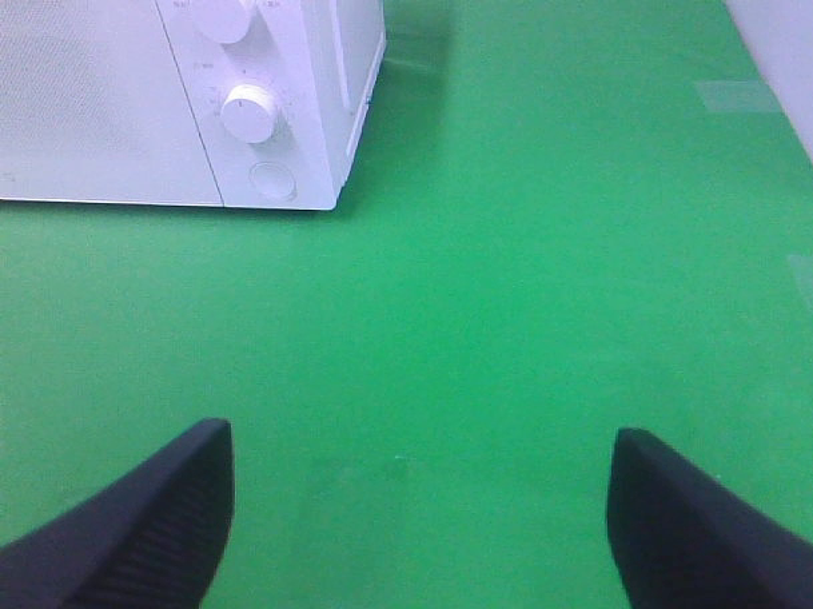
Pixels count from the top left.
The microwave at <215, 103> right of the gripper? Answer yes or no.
no

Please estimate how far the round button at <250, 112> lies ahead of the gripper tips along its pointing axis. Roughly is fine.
Roughly 366 mm.

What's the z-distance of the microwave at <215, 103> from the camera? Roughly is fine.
The microwave at <215, 103> sits about 465 mm away.

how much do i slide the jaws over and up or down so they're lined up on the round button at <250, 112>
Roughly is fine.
112 mm left and 27 mm up in the gripper frame.

